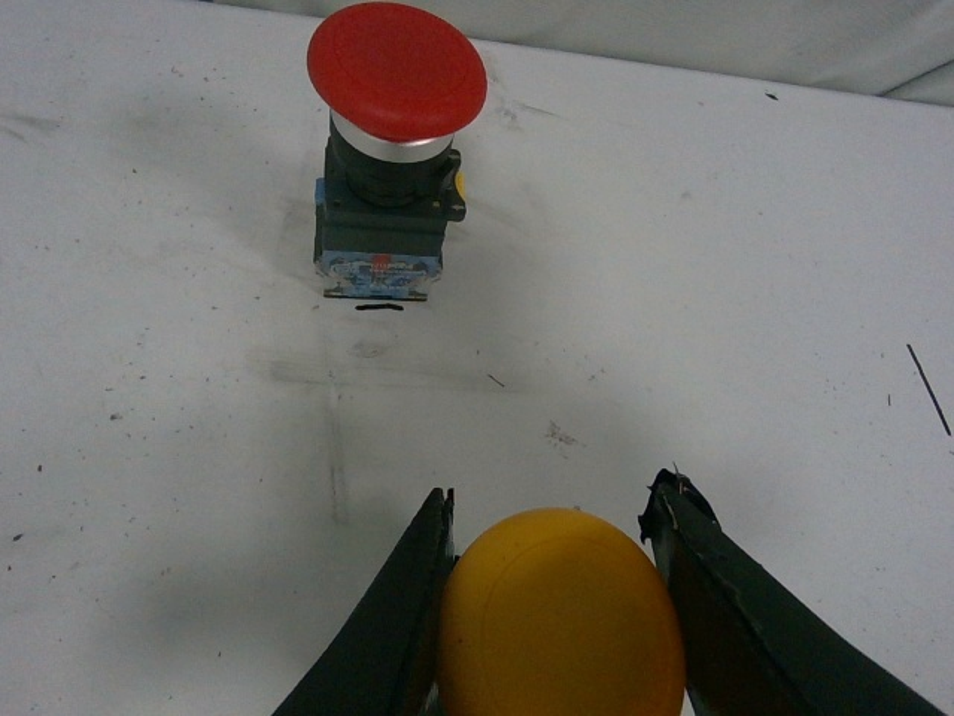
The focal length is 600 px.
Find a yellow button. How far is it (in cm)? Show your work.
Pixel: (558, 610)
Edge pixels: (441, 612), (674, 612)
Apparent size = 674 - 441 = 233 px
Physical size ~ 3.2 cm
Depth = focal length * physical size / apparent size = 600 * 3.2 / 233 = 8.2 cm
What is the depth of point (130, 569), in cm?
14.0
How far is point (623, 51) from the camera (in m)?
0.26
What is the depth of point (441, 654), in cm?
7.6
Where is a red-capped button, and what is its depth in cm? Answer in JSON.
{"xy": [392, 149], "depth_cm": 12.9}
